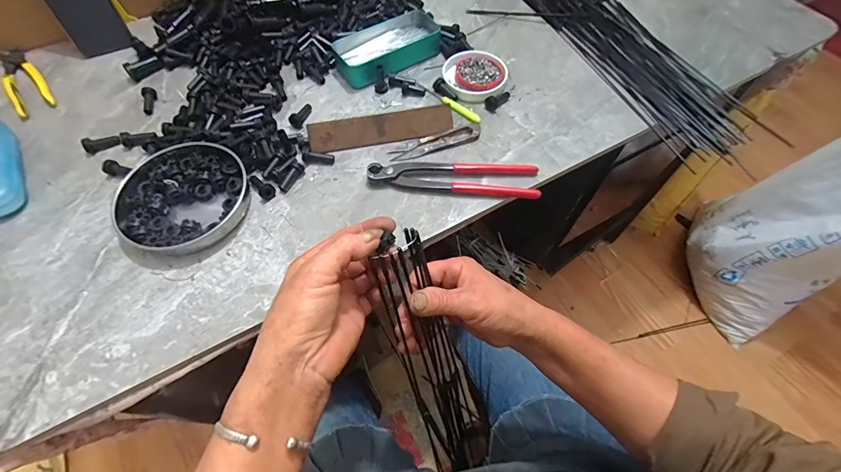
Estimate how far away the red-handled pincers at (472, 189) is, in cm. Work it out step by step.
Edges: (367, 166), (537, 174)
Real size across the line of sight ≈ 19.8 cm
Size in pixels = √((537 − 367)² + (174 − 166)²) = 170 px
Focal length ≈ 380 px
Depth = focal length × real size ÷ size in pixels = 380 × 19.8 ÷ 170 = 44.3 cm
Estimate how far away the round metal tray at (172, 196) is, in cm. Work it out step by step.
Edges: (113, 199), (251, 199)
Real size across the line of sight ≈ 15.6 cm
Size in pixels = 251 − 113 = 138 px
Depth = focal length × real size ÷ size in pixels = 380 × 15.6 ÷ 138 = 43.0 cm
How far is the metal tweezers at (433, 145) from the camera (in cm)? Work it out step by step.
Edges: (391, 158), (480, 131)
Real size across the line of sight ≈ 11.6 cm
Size in pixels = √((480 − 391)² + (158 − 131)²) = 93 px
Depth = focal length × real size ÷ size in pixels = 380 × 11.6 ÷ 93 = 47.4 cm
